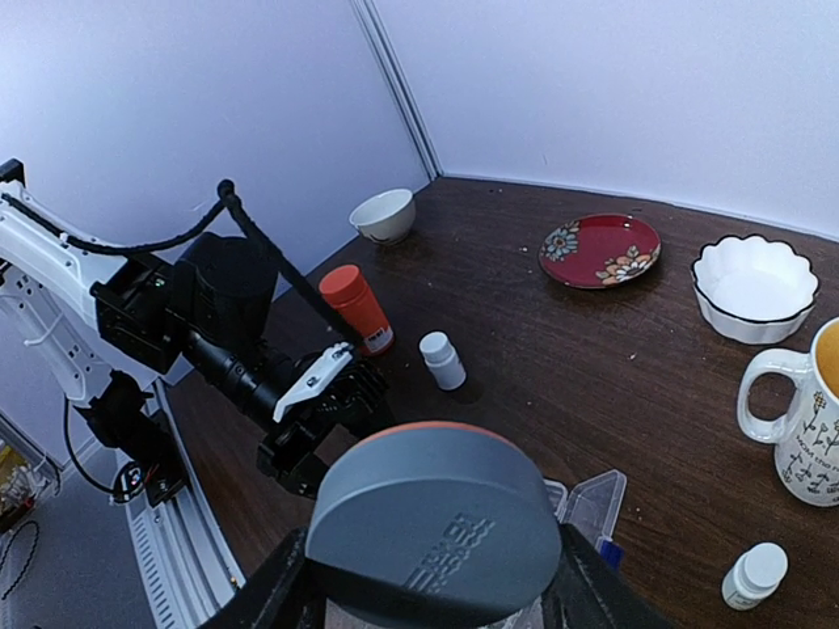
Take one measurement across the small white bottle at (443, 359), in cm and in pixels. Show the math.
True size ≈ 3.3 cm
Opposite edges: (428, 369), (456, 352)
Size in pixels = √((456 - 428)² + (369 - 352)²) = 33 px
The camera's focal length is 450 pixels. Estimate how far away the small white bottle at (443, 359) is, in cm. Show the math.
Distance from the camera = focal length · true size / size in pixels = 450 · 3.3 / 33 = 45.0 cm
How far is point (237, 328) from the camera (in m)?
0.28
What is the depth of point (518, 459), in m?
0.08
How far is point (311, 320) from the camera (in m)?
0.67
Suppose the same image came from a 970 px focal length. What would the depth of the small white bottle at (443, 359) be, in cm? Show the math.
Distance from the camera = focal length · true size / size in pixels = 970 · 3.3 / 33 = 97.0 cm
